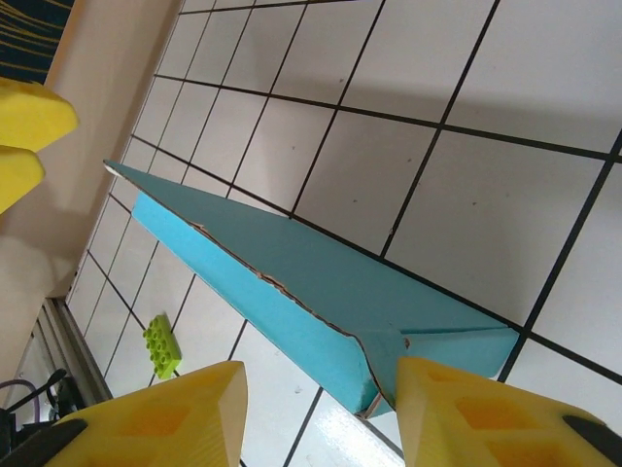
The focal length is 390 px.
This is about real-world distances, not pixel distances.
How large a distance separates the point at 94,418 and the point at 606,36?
0.28m

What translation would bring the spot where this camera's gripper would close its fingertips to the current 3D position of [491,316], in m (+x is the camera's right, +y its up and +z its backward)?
(0.100, -0.010, -0.124)

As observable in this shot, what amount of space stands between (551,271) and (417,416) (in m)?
0.17

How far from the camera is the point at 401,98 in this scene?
0.942 feet

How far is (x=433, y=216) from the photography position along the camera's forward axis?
25.1 centimetres

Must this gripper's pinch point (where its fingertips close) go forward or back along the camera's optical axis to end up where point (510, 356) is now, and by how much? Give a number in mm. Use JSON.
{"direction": "forward", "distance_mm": 113}

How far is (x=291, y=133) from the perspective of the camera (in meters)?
0.36

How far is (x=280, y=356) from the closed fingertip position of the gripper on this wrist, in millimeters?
228

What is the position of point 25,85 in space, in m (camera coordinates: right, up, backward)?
(-0.182, 0.097, -0.243)

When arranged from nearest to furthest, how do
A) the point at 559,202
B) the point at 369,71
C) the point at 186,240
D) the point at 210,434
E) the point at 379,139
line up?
the point at 210,434 < the point at 186,240 < the point at 559,202 < the point at 379,139 < the point at 369,71

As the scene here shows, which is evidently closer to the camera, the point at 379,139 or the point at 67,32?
the point at 379,139

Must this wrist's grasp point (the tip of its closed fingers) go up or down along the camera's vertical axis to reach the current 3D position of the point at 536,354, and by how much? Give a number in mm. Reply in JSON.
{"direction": "down", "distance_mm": 27}

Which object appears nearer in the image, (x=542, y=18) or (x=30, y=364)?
(x=542, y=18)

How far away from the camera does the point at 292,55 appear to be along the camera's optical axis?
0.38m

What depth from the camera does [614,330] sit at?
18.0 centimetres

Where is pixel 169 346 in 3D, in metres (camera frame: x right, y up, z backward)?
(-0.148, -0.114, -0.400)

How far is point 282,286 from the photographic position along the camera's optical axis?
4.87 inches

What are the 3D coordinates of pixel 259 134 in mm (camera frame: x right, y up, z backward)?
(-52, 104, -390)

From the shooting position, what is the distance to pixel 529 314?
20.4cm

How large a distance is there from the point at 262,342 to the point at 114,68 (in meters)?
0.57

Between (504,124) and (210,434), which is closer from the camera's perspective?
(210,434)

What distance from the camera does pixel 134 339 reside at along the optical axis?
46.5 cm

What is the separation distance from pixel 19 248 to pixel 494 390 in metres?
0.78

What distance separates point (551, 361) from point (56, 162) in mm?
732

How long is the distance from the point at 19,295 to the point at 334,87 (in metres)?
0.68

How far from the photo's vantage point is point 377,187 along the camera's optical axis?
284 mm

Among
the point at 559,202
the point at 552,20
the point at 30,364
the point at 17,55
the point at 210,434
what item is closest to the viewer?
the point at 210,434
